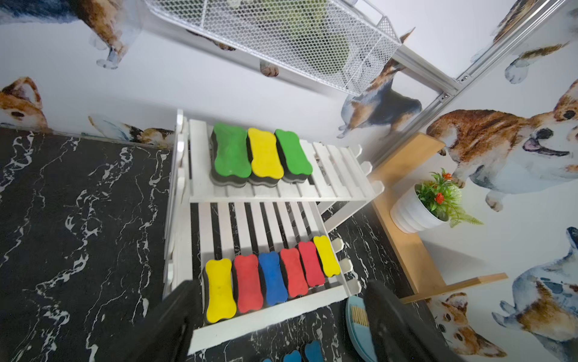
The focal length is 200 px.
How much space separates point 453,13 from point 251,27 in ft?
1.593

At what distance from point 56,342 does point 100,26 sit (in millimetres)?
456

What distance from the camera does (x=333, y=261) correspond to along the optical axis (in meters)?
0.372

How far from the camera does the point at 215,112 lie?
0.516 m

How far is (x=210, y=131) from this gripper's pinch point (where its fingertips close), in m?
0.204

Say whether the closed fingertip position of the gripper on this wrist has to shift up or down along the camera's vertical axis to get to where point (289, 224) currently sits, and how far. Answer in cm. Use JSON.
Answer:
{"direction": "down", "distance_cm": 3.7}

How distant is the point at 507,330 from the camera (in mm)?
521

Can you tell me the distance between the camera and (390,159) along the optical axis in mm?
648

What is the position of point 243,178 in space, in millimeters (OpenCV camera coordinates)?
(-39, 1, 202)

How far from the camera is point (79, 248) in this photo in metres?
0.345

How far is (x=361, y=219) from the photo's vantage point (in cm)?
71.9

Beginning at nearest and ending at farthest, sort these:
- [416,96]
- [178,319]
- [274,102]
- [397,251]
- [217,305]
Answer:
[178,319], [217,305], [274,102], [397,251], [416,96]

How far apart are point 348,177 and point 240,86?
330 millimetres

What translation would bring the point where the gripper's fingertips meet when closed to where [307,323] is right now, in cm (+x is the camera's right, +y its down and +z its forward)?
(5.4, 24.7, 34.5)

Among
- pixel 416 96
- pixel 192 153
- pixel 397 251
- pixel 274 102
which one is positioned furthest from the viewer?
pixel 416 96

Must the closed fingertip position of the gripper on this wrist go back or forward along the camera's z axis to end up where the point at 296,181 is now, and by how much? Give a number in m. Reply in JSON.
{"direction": "forward", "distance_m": 0.157}

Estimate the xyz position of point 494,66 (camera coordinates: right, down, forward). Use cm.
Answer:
(59.6, -29.0, 56.6)

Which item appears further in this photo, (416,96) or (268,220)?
(416,96)

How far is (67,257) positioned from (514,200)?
0.979m

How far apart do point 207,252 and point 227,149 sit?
0.559 ft

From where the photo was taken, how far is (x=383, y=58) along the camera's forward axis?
15.47 inches

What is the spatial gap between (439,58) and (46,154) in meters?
0.933

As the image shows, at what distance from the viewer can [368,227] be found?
2.339 ft

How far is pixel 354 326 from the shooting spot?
1.532 ft

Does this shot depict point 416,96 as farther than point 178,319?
Yes

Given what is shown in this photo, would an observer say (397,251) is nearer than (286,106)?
No

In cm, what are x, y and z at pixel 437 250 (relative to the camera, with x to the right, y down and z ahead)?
(50.8, 22.7, 66.2)
